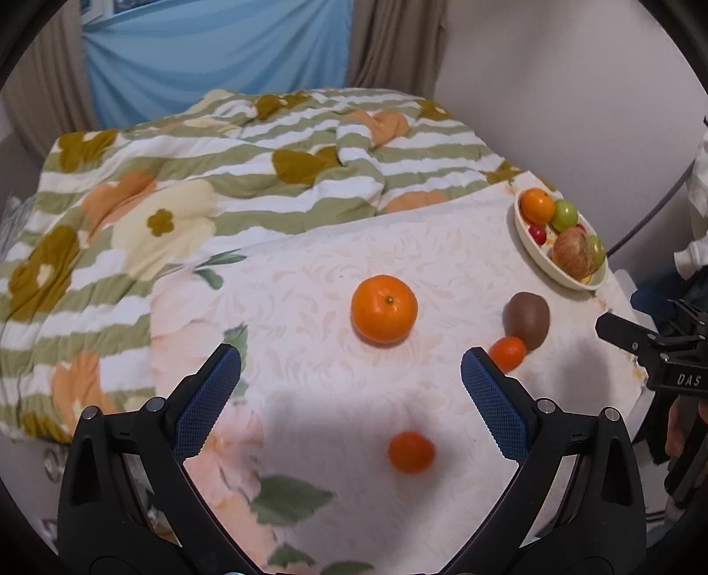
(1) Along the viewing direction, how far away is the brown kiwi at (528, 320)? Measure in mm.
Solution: Approx. 226 mm
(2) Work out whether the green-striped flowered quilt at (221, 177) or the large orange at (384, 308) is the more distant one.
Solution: The green-striped flowered quilt
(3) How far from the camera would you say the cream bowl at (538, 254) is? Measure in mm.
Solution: Approx. 292 mm
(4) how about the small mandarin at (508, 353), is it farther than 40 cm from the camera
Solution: No
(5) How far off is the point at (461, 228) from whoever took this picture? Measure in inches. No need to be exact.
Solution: Approx. 13 in
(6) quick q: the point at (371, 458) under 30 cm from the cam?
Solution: Yes
